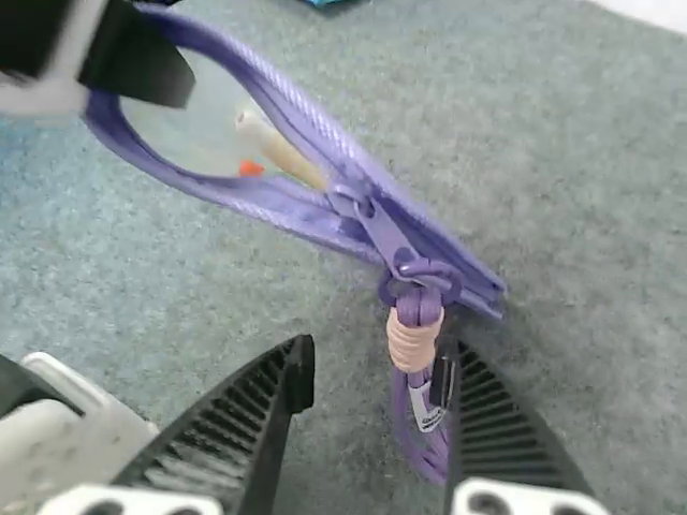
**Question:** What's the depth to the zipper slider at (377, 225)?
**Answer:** 13.4 centimetres

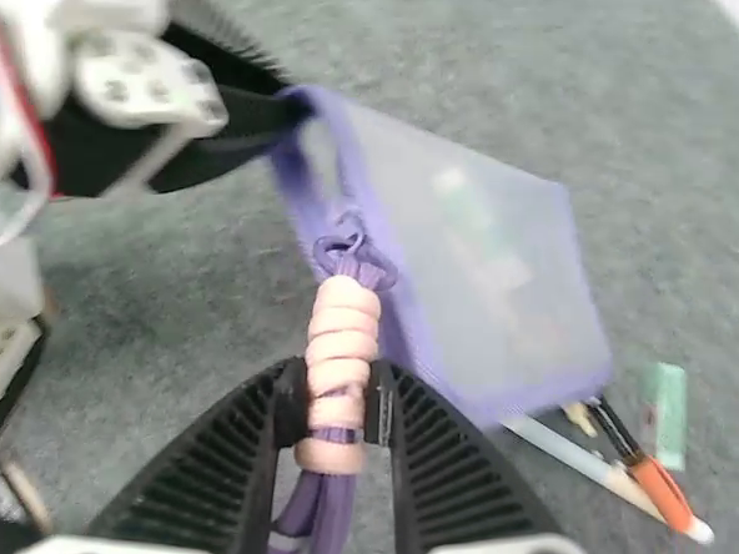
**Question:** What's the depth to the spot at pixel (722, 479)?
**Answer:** 32.8 centimetres

